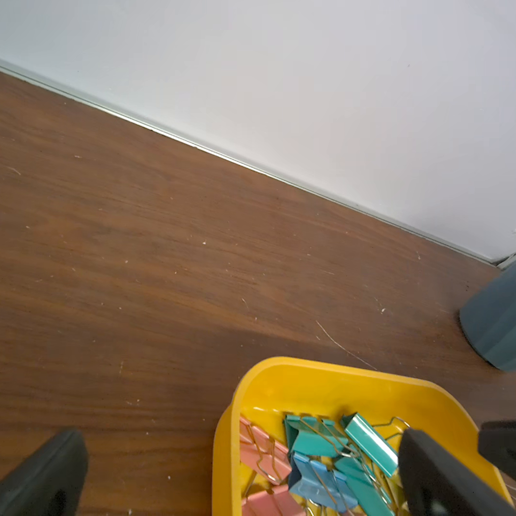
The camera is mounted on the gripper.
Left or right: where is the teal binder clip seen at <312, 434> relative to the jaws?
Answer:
right
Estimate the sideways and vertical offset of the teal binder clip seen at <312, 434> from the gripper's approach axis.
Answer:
6.3 centimeters right, then 16.7 centimeters down
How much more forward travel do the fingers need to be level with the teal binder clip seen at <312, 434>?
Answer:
approximately 11.9 centimeters
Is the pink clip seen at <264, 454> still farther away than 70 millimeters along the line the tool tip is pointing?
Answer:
yes
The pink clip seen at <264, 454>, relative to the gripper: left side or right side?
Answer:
right
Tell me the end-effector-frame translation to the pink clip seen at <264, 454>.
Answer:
2.0 centimeters right, then 15.8 centimeters down, then 9.7 centimeters forward
